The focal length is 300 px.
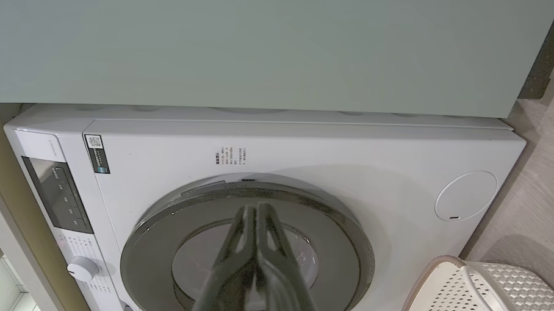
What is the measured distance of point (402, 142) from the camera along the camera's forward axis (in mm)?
475

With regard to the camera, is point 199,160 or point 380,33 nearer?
point 380,33

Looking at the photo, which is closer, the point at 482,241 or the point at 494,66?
the point at 494,66

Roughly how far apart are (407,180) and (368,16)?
274 millimetres

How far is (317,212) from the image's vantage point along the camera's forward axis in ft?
1.578

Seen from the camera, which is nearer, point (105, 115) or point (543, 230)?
point (105, 115)

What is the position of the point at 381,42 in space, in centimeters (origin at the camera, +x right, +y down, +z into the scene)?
(13.4, -14.5, 40.0)

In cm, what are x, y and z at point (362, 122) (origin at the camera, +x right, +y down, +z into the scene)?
(13.1, -4.9, 47.5)

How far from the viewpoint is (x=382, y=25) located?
38.9 cm

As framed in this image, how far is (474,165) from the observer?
1.709 ft

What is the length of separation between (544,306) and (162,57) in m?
0.621

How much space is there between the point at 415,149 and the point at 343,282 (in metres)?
0.295

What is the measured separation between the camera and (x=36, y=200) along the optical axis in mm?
510

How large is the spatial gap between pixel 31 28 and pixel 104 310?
0.629m

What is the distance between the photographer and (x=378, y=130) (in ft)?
1.550

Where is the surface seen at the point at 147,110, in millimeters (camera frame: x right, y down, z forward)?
(-201, -69, 449)

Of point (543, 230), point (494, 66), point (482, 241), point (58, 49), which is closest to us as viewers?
point (58, 49)

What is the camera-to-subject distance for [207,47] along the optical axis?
1.222 ft

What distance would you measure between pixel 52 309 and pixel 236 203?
485 mm

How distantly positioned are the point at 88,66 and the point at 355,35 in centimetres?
34.7

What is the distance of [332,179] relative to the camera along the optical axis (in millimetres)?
493

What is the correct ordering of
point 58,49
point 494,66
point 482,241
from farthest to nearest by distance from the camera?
point 482,241 → point 494,66 → point 58,49

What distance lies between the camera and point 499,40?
0.420 meters
